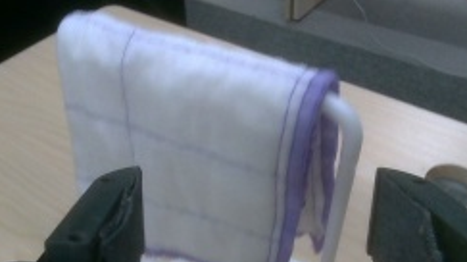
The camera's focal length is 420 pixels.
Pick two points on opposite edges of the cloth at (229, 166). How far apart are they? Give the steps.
Actual span ≈ 13.9 cm
Endpoints: (69, 125), (332, 193)
Span in the image = √((332 - 69)² + (193 - 125)²) = 272 px
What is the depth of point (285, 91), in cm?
16.2
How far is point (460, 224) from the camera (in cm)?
7.2
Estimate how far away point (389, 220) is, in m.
0.092
